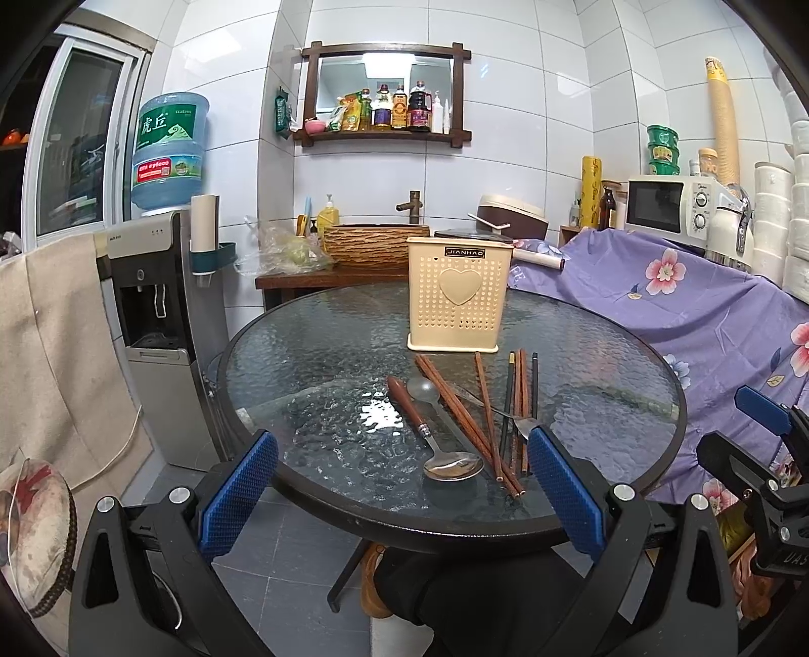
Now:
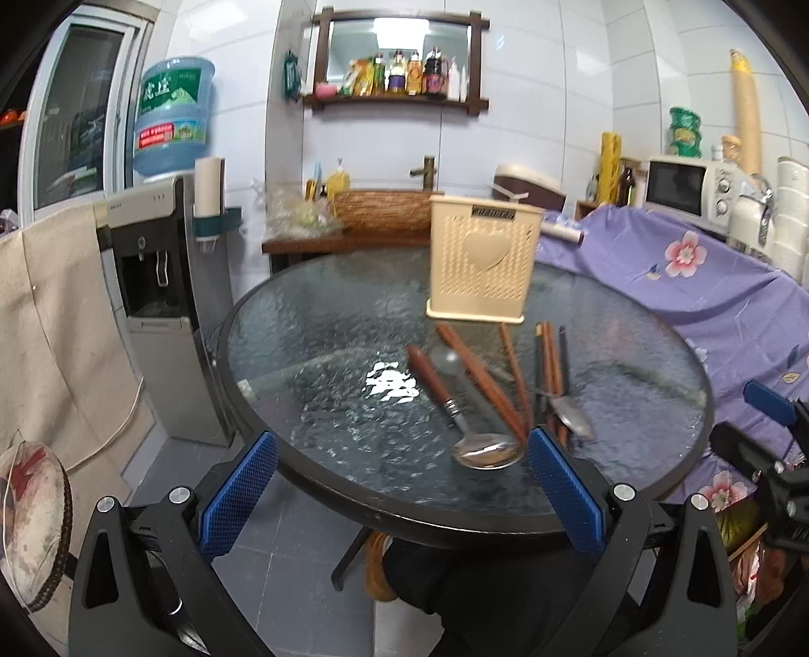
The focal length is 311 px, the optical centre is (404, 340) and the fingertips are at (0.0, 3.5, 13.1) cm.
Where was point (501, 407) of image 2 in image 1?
[470, 429]
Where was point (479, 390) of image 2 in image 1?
[450, 415]
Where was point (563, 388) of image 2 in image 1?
[530, 411]
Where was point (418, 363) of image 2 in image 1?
[396, 392]
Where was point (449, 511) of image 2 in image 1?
[421, 517]
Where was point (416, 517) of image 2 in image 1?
[392, 523]
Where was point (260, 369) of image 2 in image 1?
[256, 398]
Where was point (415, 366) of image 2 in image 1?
[394, 395]
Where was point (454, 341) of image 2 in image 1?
[430, 372]
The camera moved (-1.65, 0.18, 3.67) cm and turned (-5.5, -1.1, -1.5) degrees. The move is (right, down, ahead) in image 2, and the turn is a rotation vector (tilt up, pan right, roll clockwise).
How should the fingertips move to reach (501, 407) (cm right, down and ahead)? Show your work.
Match in image 1: (470, 429)
Lens distortion: too large to triangulate
Depth by eye ≈ 24.6 cm
Right of the camera ≈ 8.1 cm
Down from the camera ≈ 5.6 cm
Offset = (right, down, depth) - fingertips = (8.1, 5.6, 24.6) - (0.0, 3.5, 13.1) = (8.1, 2.1, 11.5) cm
Would closing now pinch that exact spot? no
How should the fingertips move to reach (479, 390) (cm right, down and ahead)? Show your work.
Match in image 1: (450, 415)
Lens distortion: small
Corrected for the turn = (450, 415) rotated by (5.5, 1.1, 1.5) degrees = (454, 385)
Shift in x = 454 - 479 = -25 px
Pixels from centre = 454 - 404 = 50 px
Depth = (focal length × move right - pixels from centre × move ahead) / shift = (311 × (-1.65) - 50 × 3.67) / (-25) = (-513.15 - 183.5) / (-25) = -696.65 / (-25) = 27.9 cm
Right of the camera ≈ 6.9 cm
Down from the camera ≈ 4.7 cm
Offset = (right, down, depth) - fingertips = (6.9, 4.7, 27.9) - (0.0, 3.5, 13.1) = (6.9, 1.2, 14.8) cm
Would closing now pinch that exact spot? no
